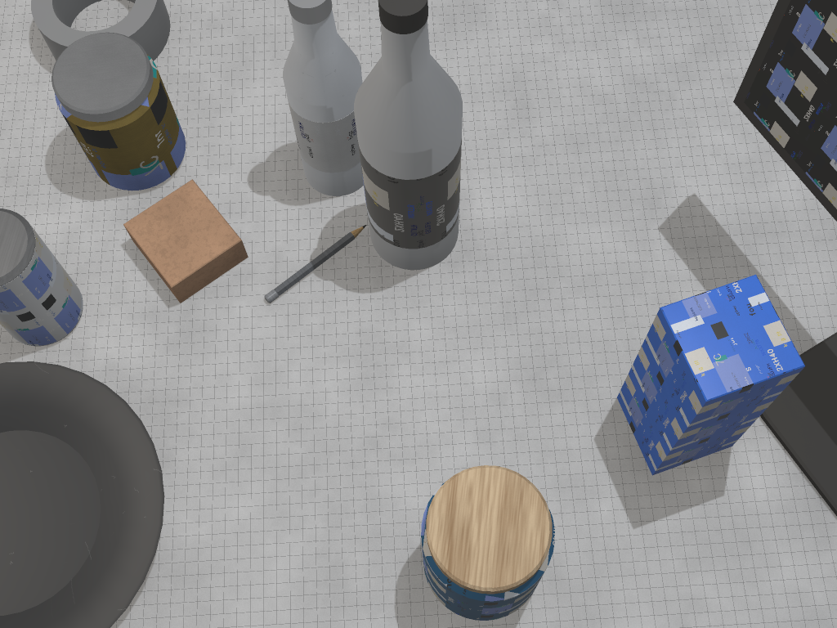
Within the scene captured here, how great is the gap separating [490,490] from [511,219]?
0.972ft

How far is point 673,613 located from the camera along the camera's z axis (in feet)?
2.561

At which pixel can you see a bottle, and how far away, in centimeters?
(324, 99), 79.3 centimeters

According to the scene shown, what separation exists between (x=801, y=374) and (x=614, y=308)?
156 mm

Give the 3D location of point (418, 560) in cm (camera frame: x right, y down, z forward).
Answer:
(0.0, 18.6, 79.9)

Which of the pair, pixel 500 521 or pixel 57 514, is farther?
pixel 57 514

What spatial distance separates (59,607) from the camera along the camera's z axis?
78.3 cm

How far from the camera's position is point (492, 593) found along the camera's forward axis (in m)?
0.675

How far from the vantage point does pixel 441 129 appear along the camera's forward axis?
0.720 meters

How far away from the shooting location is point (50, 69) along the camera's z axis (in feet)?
3.222

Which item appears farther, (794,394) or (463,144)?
(463,144)

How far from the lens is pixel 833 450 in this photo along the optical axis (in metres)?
0.816

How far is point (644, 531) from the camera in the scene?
0.805 m

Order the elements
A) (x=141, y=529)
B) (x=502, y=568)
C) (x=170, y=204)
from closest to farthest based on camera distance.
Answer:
(x=502, y=568) < (x=141, y=529) < (x=170, y=204)

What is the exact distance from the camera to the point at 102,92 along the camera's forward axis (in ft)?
2.709

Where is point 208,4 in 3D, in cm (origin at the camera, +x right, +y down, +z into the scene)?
(-20.0, -29.5, 100.8)

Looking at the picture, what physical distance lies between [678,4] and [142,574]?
694 mm

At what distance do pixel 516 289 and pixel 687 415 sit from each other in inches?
9.03
